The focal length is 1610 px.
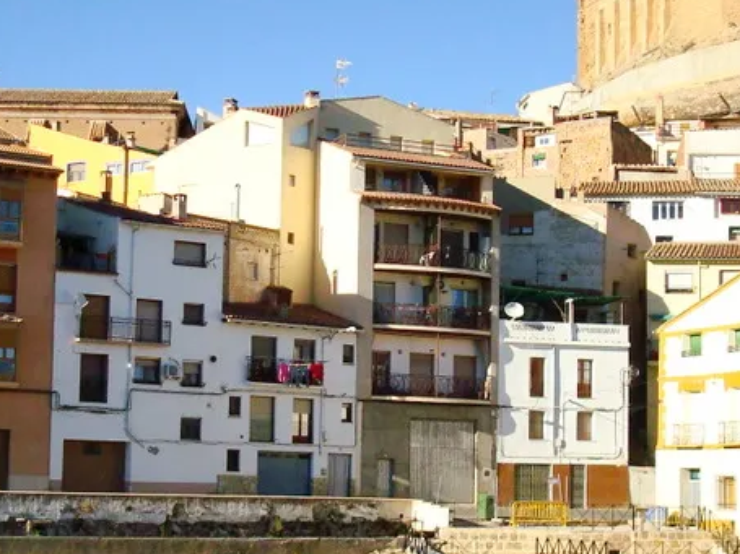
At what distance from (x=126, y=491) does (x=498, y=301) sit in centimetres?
1456

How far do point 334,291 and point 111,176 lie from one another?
1244 centimetres

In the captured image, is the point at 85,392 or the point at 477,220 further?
the point at 477,220

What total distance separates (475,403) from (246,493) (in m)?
8.07

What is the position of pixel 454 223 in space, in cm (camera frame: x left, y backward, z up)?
(-274, -5249, 174)

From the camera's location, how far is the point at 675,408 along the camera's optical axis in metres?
47.6

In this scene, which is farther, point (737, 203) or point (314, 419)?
point (737, 203)

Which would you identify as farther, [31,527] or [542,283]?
[542,283]

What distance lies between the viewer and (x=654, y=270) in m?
58.4

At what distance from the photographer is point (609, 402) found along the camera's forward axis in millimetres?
51611

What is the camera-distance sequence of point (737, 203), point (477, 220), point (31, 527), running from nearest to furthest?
point (31, 527) < point (477, 220) < point (737, 203)

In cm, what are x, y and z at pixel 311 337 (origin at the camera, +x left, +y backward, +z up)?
(176, -4841, -181)

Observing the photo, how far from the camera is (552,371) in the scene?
5152 centimetres

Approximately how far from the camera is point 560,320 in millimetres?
55142

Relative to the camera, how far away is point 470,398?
5015 cm

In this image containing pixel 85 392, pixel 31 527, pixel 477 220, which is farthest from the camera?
pixel 477 220

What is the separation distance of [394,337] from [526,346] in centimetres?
438

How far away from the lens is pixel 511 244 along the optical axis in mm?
59392

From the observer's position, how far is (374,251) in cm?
5118

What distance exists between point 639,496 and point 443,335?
8.05 meters

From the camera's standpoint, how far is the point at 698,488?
45.6 meters

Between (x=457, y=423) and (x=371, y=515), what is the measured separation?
8713 millimetres

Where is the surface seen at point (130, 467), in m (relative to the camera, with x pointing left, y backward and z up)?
(6.64, -44.57, -5.29)
